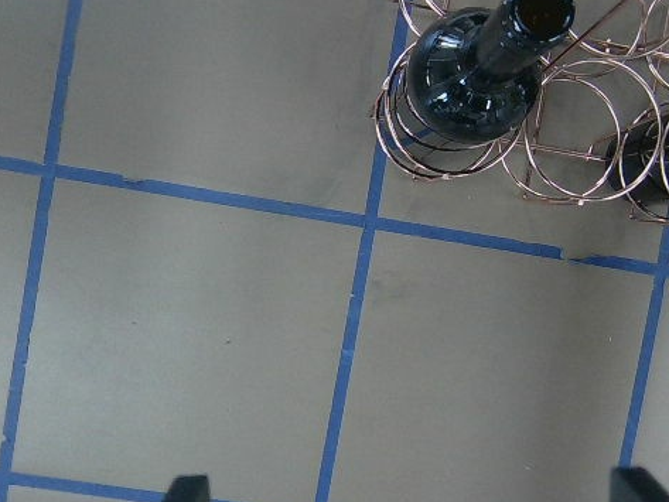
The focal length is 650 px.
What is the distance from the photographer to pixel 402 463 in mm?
523

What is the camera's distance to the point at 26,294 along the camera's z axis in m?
0.506

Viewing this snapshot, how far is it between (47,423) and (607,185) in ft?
1.559

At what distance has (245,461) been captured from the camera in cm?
52.0

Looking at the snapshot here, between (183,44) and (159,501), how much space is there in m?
0.353

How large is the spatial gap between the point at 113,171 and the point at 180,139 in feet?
0.183

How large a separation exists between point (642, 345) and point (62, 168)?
475mm

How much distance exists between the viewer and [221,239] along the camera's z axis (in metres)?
0.506

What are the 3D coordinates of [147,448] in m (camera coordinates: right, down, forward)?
(-0.145, 0.154, 0.518)

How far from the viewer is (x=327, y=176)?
1.654ft

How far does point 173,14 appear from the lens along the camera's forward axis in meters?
0.492

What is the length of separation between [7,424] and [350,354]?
268 millimetres

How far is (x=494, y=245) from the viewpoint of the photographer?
0.511 m

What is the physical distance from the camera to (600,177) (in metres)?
0.510

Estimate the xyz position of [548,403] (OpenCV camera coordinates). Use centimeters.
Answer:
(17.2, 12.3, 52.2)

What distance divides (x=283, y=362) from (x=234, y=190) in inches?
5.49

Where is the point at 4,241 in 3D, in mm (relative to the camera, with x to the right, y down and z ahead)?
(-248, -8, 502)

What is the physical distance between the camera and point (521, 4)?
0.246 meters
